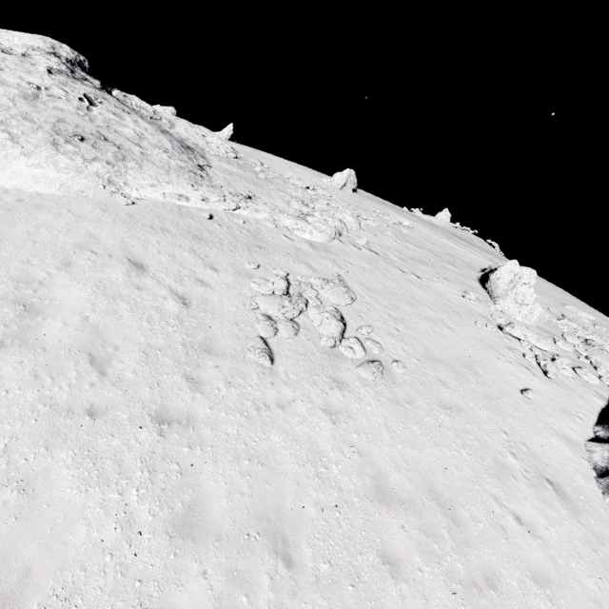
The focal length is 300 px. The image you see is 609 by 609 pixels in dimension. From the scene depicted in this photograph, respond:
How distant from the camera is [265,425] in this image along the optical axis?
24.6 feet

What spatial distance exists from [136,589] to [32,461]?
289cm

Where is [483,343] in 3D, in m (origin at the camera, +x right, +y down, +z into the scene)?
(8.27, 1.82, 14.05)

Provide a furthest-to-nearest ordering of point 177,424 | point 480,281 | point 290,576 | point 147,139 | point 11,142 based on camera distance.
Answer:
point 480,281 → point 147,139 → point 11,142 → point 177,424 → point 290,576

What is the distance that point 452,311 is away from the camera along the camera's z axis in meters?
15.7

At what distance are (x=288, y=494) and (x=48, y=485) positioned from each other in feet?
14.4

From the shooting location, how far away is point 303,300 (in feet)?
38.3

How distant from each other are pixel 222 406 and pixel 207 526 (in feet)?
8.09

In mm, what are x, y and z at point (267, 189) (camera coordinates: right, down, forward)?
(-2782, -8708, 23125)

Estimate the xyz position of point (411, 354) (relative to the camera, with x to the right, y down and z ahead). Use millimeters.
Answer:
(4098, 1912, 11656)

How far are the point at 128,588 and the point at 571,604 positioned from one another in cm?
907

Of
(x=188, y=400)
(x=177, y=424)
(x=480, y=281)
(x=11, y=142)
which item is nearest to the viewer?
(x=177, y=424)

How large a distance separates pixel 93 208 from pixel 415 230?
2510 cm

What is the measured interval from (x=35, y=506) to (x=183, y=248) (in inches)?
359

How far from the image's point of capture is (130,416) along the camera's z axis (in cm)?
664

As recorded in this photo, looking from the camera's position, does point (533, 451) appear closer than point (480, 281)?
Yes

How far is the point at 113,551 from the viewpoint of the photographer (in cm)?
500

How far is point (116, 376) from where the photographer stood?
722 centimetres

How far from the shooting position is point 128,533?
522 cm

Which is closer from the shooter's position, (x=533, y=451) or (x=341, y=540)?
(x=341, y=540)

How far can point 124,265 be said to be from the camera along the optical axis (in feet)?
33.8

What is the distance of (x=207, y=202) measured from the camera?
648 inches

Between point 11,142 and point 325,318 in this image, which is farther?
point 11,142
